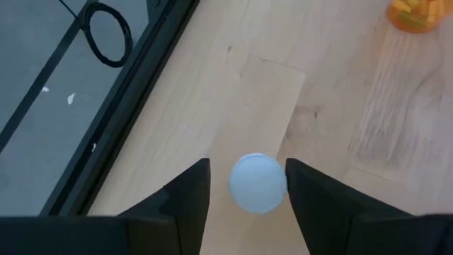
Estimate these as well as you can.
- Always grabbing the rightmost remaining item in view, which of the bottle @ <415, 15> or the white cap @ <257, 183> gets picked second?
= the white cap
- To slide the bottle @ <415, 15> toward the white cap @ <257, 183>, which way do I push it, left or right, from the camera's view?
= left
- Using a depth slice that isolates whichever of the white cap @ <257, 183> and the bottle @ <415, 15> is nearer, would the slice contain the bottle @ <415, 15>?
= no
